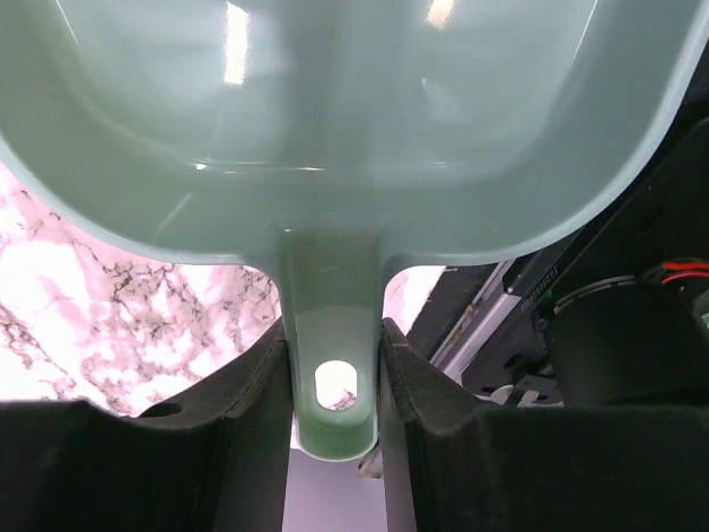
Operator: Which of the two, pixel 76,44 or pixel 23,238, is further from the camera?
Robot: That's pixel 23,238.
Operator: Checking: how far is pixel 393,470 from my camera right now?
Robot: 6.9 centimetres or so.
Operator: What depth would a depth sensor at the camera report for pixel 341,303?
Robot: 11.5 centimetres from the camera.
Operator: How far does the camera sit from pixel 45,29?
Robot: That's 9.9 centimetres.
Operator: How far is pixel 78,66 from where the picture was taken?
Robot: It's 10.8 centimetres away.
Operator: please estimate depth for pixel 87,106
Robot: Close to 11.0 centimetres.
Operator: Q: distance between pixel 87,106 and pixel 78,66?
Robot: Just about 0.9 centimetres.
